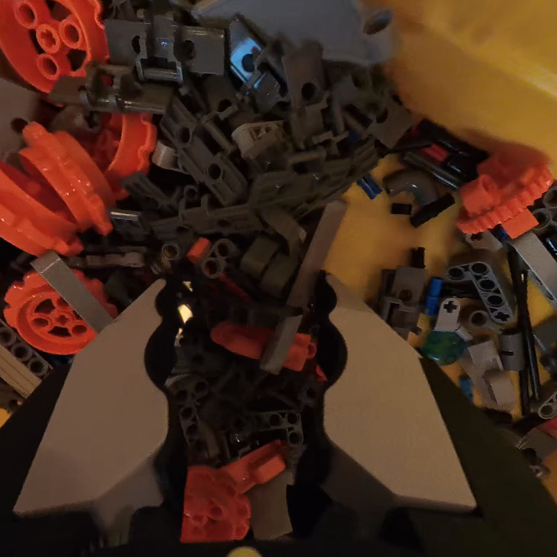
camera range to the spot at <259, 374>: 15 centimetres
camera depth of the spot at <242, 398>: 15 centimetres
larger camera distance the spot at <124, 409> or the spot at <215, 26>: The spot at <215, 26>
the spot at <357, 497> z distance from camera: 7 centimetres
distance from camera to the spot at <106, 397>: 8 centimetres
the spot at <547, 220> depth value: 14 centimetres
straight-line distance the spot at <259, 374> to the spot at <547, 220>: 12 centimetres
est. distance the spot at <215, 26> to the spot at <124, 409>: 11 centimetres
